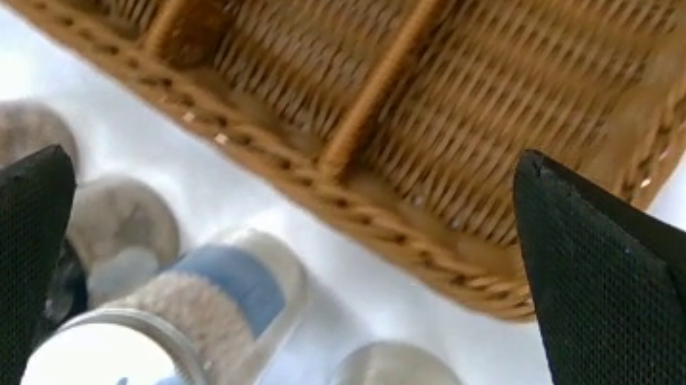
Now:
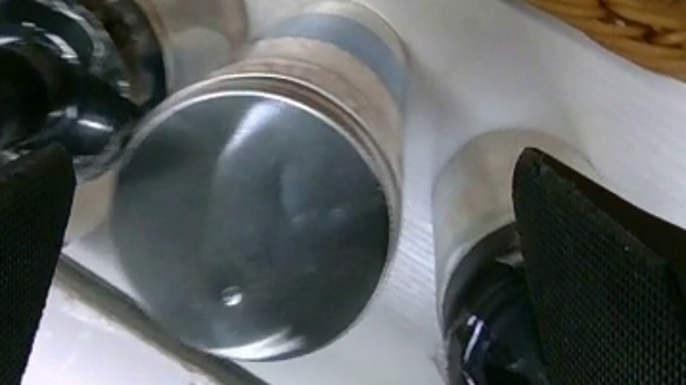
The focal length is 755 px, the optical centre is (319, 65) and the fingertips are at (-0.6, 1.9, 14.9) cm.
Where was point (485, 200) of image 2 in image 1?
out of view
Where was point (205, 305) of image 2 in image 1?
out of view
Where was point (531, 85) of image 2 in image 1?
[407, 305]
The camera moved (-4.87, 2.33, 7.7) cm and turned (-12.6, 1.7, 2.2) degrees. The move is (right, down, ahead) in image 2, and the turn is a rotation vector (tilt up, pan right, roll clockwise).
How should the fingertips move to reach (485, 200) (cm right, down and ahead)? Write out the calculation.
Same point in image 1: out of view, so can't triangulate
Depth ≈ 22.8 cm
Right of the camera = (x - centre x) × depth / focal length = (485 - 319) × 22.8 / 755 = 5.0 cm
Down from the camera = (y - centre y) × depth / focal length = (200 - 65) × 22.8 / 755 = 4.1 cm
From the fingertips = (right, down, depth) - fingertips = (5.0, 4.1, 22.8) - (-0.6, 1.9, 14.9) = (5.6, 2.2, 7.9) cm
Is that point where the fingertips would close? no
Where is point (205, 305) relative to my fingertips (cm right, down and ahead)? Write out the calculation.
Same point in image 1: out of view, so can't triangulate
Depth ≈ 14.8 cm
Right of the camera = (x - centre x) × depth / focal length = (205 - 319) × 14.8 / 755 = -2.2 cm
Down from the camera = (y - centre y) × depth / focal length = (305 - 65) × 14.8 / 755 = 4.7 cm
From the fingertips = (right, down, depth) - fingertips = (-2.2, 4.7, 14.8) - (-0.6, 1.9, 14.9) = (-1.6, 2.8, -0.1) cm
Is that point where the fingertips would close? maybe
